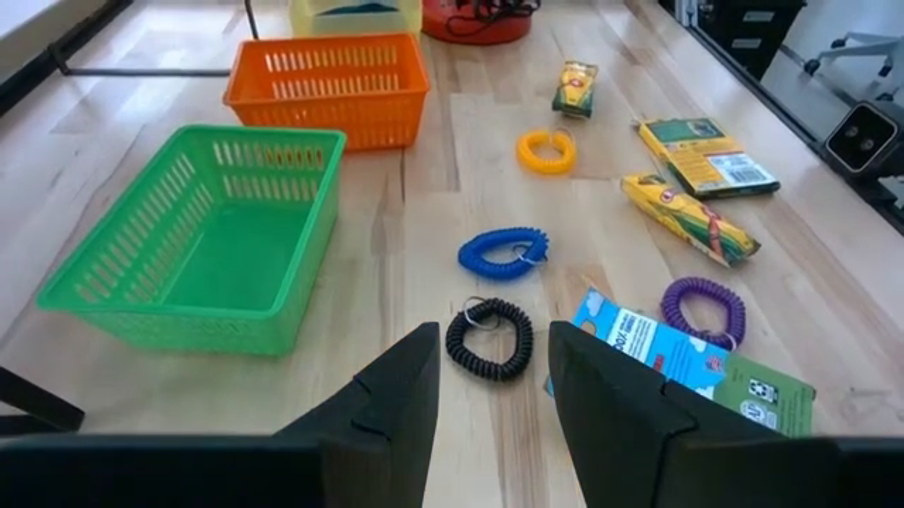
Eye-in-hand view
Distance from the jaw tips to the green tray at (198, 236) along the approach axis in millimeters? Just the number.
195
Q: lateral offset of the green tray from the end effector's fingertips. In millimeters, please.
left: 184
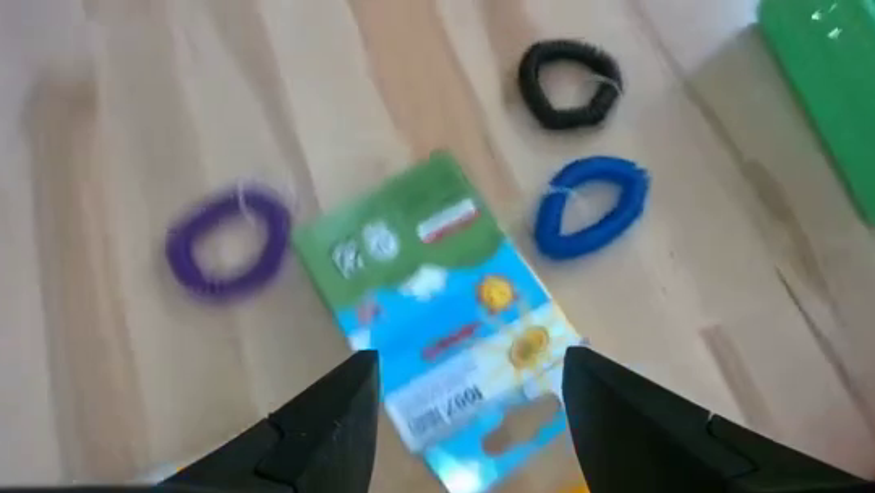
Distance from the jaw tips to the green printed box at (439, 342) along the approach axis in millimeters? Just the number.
74
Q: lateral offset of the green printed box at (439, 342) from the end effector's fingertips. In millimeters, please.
left: 8
